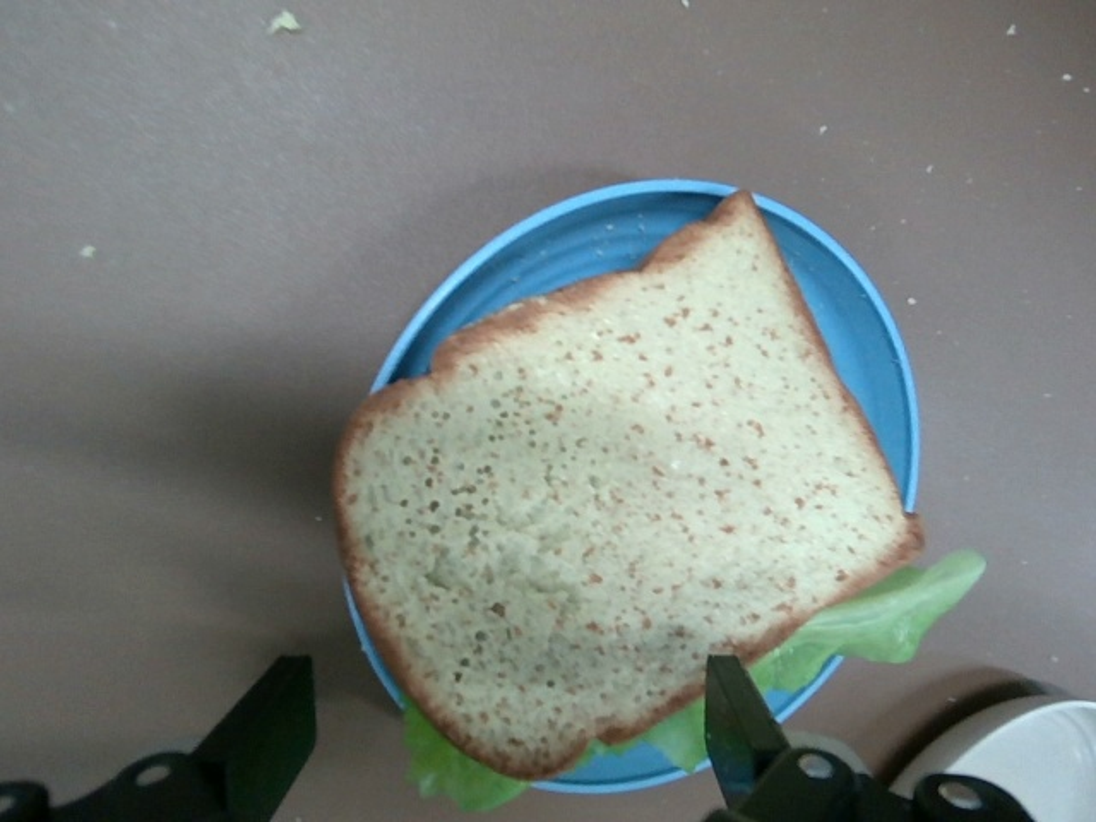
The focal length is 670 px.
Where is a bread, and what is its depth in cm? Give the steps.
Pixel: (625, 497)
Edge pixels: (369, 625), (840, 383)
Size in pixels = √((840 - 369)² + (625 - 383)²) = 530 px
Physical size ≈ 14.6 cm
Depth = focal length · physical size / size in pixels = 670 · 14.6 / 530 = 18.5 cm
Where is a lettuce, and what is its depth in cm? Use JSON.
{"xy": [891, 617], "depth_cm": 20.2}
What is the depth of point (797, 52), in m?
0.22
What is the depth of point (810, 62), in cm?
22.0
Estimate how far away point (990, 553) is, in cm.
30.0
